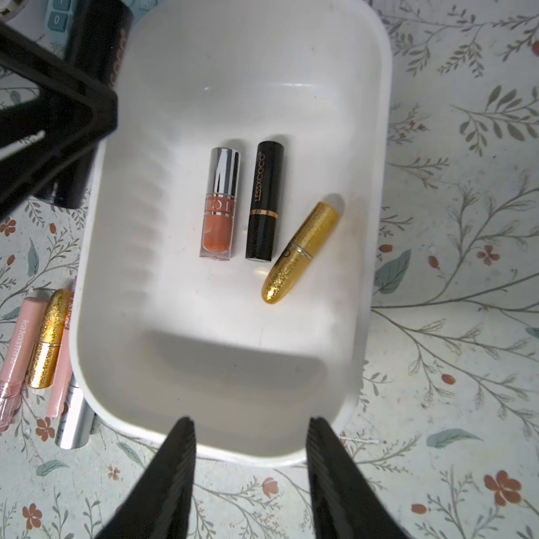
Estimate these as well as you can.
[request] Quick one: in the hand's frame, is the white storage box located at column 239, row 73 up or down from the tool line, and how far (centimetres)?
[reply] up by 10 cm
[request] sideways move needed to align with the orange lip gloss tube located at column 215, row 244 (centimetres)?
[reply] left by 3 cm
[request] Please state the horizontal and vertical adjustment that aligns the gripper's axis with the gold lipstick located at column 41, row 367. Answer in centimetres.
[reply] left by 17 cm / down by 9 cm
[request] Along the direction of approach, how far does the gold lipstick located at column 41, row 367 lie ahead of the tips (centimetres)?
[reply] about 12 cm
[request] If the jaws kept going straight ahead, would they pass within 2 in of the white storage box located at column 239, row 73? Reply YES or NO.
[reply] NO
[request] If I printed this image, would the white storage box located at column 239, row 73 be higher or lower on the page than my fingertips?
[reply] higher
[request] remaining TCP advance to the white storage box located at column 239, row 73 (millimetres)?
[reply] about 194 mm
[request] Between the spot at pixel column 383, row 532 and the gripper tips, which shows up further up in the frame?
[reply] the gripper tips
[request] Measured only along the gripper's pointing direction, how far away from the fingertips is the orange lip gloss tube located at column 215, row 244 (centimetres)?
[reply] about 14 cm
